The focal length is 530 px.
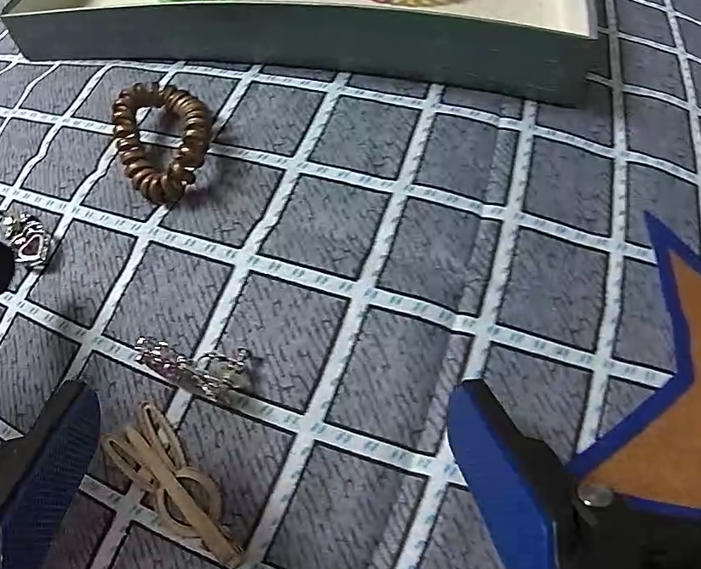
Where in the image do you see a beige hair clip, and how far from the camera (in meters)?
(169,481), 0.135 meters

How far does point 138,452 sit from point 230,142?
0.12m

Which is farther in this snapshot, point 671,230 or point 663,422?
point 671,230

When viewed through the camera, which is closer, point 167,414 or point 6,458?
point 6,458

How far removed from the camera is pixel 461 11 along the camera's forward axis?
0.22 metres

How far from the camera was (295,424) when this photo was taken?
0.473ft

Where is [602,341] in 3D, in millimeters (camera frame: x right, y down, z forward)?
(79, 18, 150)

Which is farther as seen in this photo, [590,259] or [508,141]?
[508,141]

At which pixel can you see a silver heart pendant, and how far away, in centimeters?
(26,240), 17.7 centimeters

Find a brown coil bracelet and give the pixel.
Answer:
[158,143]

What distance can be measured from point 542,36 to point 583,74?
2.4cm

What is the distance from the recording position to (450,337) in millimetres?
154

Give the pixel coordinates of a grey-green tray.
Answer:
[285,44]

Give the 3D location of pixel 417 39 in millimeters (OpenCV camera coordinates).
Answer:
(28, -92, 183)

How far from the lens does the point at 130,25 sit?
0.666 feet

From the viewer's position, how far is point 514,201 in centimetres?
17.4

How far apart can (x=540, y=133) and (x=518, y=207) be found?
39 millimetres

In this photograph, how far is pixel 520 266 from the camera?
6.41 inches

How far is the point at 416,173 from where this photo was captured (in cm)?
18.2

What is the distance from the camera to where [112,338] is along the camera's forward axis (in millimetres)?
159
